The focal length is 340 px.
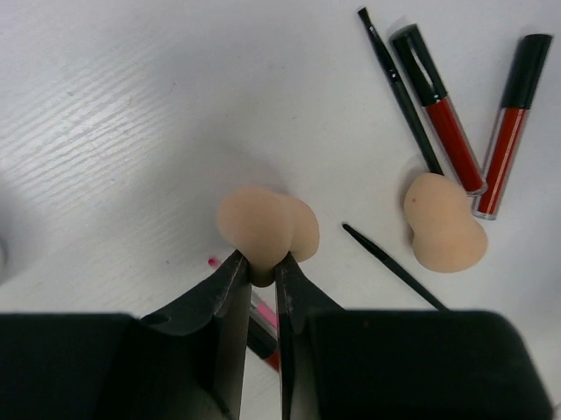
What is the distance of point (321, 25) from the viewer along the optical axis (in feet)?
0.505

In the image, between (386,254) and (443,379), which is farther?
(386,254)

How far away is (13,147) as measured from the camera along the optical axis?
0.445 feet

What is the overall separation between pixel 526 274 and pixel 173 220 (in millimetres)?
249

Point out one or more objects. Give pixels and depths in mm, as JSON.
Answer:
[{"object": "peach sponge", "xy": [264, 226], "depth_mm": 135}]

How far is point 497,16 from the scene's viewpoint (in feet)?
0.579

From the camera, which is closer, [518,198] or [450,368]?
[450,368]

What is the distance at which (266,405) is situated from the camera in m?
0.216

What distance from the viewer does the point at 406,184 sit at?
0.635 feet

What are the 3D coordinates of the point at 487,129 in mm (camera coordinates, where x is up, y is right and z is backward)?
(50, 123, -197)

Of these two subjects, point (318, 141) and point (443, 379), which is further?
point (318, 141)

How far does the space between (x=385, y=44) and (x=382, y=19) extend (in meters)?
0.011

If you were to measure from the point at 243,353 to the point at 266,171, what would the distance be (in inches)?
3.40

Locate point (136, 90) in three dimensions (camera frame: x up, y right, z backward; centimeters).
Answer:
(5.2, -5.9, -14.2)

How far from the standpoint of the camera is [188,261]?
171 millimetres

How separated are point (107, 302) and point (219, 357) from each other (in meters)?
0.123

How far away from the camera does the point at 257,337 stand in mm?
187

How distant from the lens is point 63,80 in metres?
0.133
